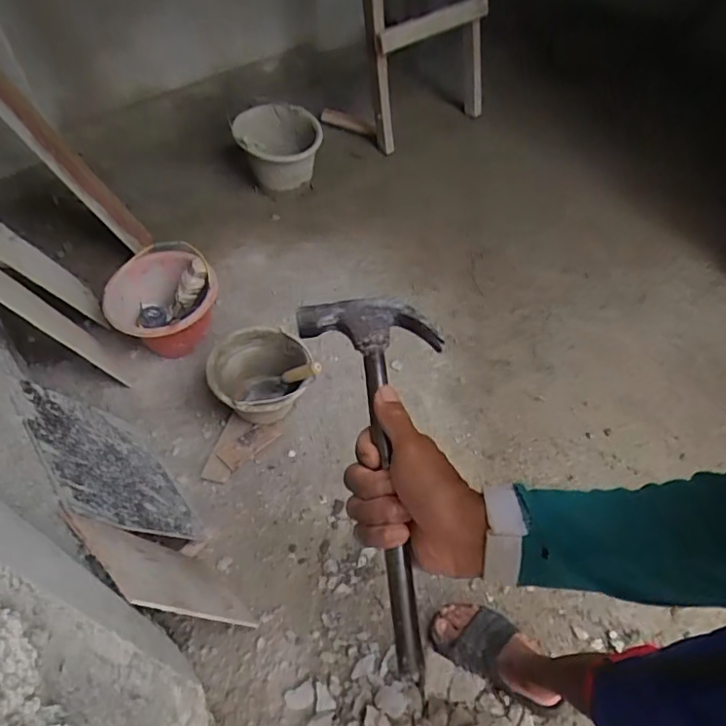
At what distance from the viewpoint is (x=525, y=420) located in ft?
5.29

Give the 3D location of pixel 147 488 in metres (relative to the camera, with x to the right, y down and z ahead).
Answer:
(-0.500, 0.290, 1.294)

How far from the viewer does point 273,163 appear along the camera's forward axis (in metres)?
2.50

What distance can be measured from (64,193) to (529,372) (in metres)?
1.62

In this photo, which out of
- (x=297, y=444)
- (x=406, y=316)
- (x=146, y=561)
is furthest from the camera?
(x=297, y=444)

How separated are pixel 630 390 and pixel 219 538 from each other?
129.9 centimetres

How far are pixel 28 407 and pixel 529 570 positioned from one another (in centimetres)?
109.8

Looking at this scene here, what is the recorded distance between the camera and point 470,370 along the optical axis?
1746mm

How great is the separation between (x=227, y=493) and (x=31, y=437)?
51.3 cm

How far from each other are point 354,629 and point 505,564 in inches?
38.38

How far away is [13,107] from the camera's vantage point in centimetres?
140.6

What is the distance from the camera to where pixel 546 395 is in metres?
1.68

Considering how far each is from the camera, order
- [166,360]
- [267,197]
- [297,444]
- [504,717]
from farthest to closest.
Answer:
[267,197], [166,360], [297,444], [504,717]

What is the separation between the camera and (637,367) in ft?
6.03

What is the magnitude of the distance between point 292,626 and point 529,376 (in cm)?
99.8

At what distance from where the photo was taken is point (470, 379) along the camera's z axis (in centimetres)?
172.2

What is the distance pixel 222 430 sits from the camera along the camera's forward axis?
5.076 feet

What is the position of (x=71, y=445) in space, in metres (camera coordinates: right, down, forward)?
(-0.607, 0.171, 1.163)

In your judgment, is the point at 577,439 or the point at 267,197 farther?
the point at 267,197

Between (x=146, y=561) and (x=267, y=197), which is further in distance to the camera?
(x=267, y=197)

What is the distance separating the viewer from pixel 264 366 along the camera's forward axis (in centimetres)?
166.2

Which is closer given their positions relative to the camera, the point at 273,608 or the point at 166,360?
the point at 273,608

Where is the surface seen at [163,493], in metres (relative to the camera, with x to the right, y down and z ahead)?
(-0.482, 0.315, 1.344)
